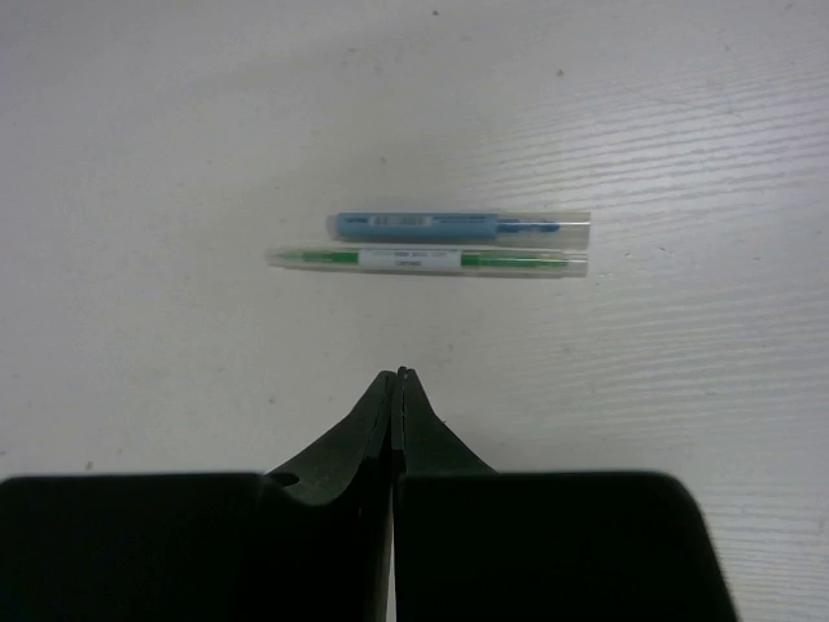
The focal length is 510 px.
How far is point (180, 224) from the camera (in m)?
0.276
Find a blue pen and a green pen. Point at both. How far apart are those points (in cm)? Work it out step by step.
Blue pen: pixel (565, 230), depth ≈ 21.4 cm
Green pen: pixel (548, 264), depth ≈ 21.4 cm
Difference in the image plane ≈ 1.6 cm
Depth difference = 21.4 - 21.4 = 0.0 cm
Straight-line distance = sqrt(difference in the image plane^2 + depth difference^2) = sqrt(1.6^2 + 0.0^2) = 1.6 cm
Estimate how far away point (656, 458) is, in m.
0.206
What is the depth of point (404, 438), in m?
0.092
